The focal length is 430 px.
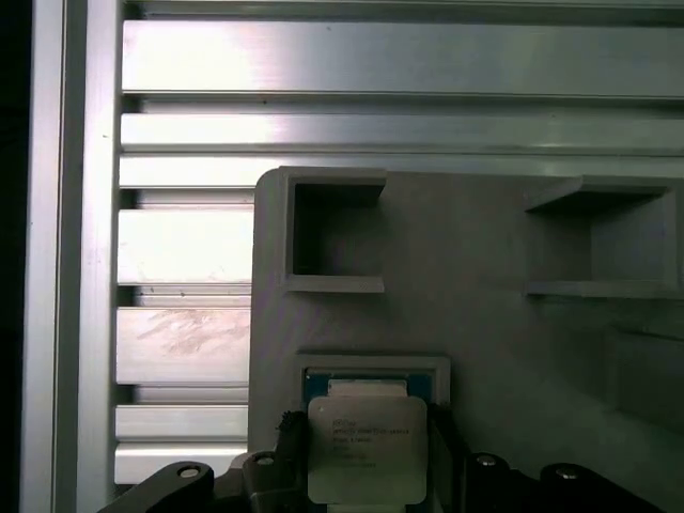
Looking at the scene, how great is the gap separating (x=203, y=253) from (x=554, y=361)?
0.483ft

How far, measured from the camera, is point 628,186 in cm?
13.1

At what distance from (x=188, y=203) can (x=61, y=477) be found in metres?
0.121

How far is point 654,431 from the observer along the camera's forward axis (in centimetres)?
16.7

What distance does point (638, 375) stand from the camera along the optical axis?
0.152 metres

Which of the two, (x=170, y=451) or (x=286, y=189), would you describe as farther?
(x=170, y=451)

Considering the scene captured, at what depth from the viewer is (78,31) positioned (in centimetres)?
17.4

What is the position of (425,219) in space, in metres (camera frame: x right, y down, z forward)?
(0.034, -0.017, 0.169)

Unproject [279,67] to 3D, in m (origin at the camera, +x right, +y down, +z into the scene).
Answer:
(-0.025, -0.081, 0.175)

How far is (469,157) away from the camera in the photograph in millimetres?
176

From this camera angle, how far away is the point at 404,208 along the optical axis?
16.9 cm

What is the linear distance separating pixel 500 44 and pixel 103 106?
16.8cm

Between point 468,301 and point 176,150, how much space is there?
134 mm

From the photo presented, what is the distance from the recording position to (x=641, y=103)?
0.588ft

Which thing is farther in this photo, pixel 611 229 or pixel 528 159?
pixel 528 159

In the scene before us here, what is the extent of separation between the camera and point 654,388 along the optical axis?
0.475 feet

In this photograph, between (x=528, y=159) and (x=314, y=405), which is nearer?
(x=314, y=405)
